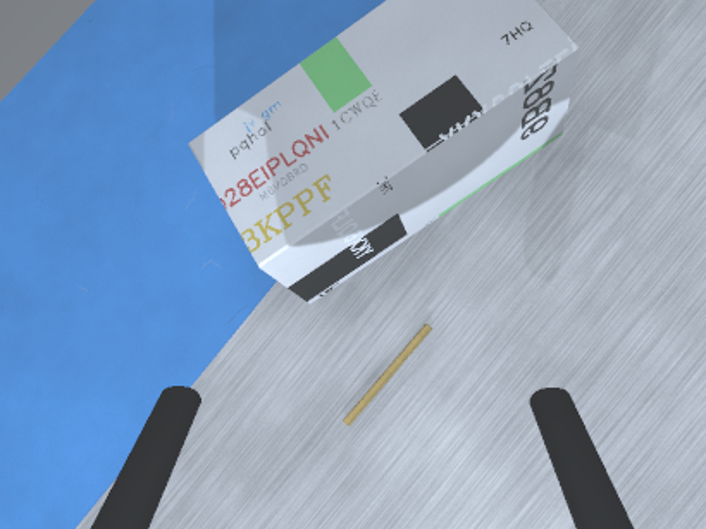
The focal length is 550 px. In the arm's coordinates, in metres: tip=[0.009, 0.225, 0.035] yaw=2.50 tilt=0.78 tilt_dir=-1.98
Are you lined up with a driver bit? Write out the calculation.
Driver bit: at (386, 374)
Where the gripper would land, going straight down: (387, 406)
Error right in the image ≈ 0.000 m
Error up in the image ≈ 0.012 m
Image right, in the arm's axes = (cos(yaw), sin(yaw)) = (cos(2.50), sin(2.50)) = (-0.801, 0.598)
Image up, in the arm's axes = (-sin(yaw), cos(yaw)) = (-0.598, -0.801)
Move = error right · image right + error up · image up = 0.000 · (-0.801, 0.598) + 0.012 · (-0.598, -0.801) = (-0.007, -0.010) m
Goal = tip + move = (0.009, 0.225) + (-0.007, -0.010) = (0.002, 0.215) m
Distance to move = √((-0.007)² + (-0.010)²) = 0.012 m
Lined up (within 0.02 m)? 0.012 < 0.02, so yes
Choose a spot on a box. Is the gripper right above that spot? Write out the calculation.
Box: at (386, 131)
Where the gripper would land, going straight down: (387, 406)
Error right in the image ≈ 0.010 m
Error up in the image ≈ 0.084 m
Image right, in the arm's axes = (cos(yaw), sin(yaw)) = (cos(2.50), sin(2.50)) = (-0.801, 0.598)
Image up, in the arm's axes = (-sin(yaw), cos(yaw)) = (-0.598, -0.801)
Move = error right · image right + error up · image up = 0.010 · (-0.801, 0.598) + 0.084 · (-0.598, -0.801) = (-0.058, -0.061) m
Goal = tip + move = (0.009, 0.225) + (-0.058, -0.061) = (-0.049, 0.164) m
Distance to move = √((-0.058)² + (-0.061)²) = 0.084 m
Lined up (within 0.02 m)? 0.084 ≥ 0.02, so no
